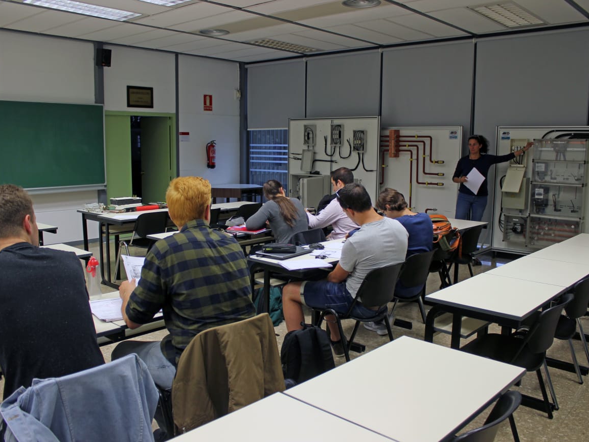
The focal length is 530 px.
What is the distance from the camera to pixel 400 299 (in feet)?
12.7

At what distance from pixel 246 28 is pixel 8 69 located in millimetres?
3058

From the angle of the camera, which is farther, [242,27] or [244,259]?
[242,27]

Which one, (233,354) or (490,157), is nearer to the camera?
(233,354)

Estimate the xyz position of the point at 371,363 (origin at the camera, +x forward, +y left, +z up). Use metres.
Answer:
(1.89, -0.27, -0.51)

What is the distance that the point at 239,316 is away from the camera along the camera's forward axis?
2.11 meters

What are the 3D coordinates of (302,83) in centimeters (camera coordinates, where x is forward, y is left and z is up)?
(878, -13, 227)

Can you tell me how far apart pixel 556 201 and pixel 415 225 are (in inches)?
129

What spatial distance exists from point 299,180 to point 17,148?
13.3 feet

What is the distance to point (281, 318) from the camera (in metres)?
4.17

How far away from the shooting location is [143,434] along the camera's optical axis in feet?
4.88

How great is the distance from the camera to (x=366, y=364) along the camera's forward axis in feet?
6.17

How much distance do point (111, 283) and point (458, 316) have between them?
3958 millimetres

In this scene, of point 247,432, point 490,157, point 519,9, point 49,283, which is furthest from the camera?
point 490,157

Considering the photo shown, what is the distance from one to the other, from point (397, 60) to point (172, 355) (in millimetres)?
6523

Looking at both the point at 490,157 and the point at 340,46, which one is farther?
the point at 340,46

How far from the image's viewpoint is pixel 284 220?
4.48m

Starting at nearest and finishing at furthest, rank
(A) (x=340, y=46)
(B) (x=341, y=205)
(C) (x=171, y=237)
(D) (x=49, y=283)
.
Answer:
1. (D) (x=49, y=283)
2. (C) (x=171, y=237)
3. (B) (x=341, y=205)
4. (A) (x=340, y=46)

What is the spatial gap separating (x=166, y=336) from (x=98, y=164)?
19.4 ft

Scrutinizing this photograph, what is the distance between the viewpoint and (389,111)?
782 centimetres

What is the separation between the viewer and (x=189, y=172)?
894cm

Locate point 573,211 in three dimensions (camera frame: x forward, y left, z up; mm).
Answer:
(6203, -3229, 109)

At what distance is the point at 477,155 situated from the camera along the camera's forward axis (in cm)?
667
